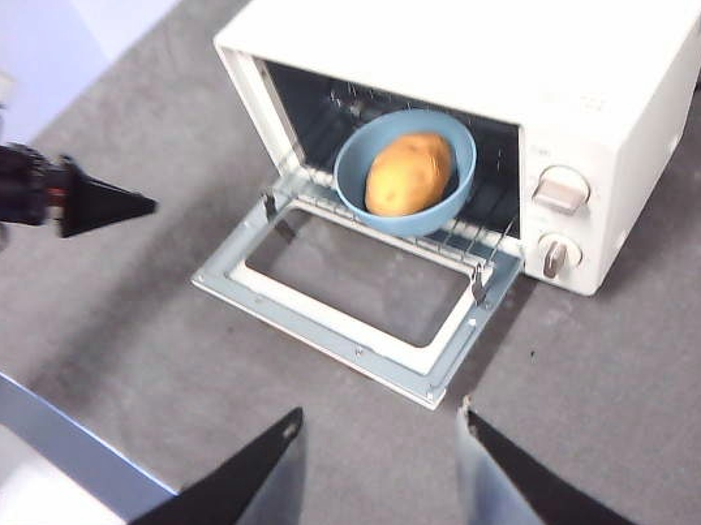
In tool coordinates, the vertical delta from the gripper's pointing axis to the blue bowl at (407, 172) is 0.4 cm up.
The approach depth from the fingertips to the blue bowl is about 36.9 cm.
The lateral shift required before the jaws line up with the blue bowl is 2.1 cm right.
